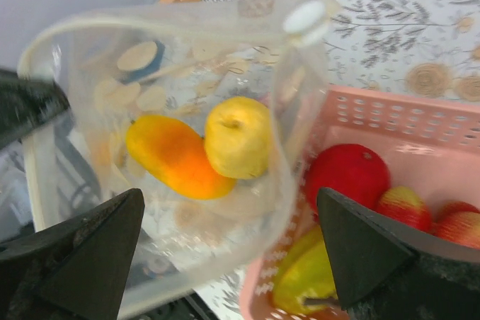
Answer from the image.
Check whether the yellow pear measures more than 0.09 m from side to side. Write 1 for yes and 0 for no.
0
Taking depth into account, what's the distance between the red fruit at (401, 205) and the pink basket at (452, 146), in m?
~0.111 m
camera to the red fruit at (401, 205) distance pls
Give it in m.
~0.219 m
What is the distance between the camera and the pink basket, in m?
~0.280 m
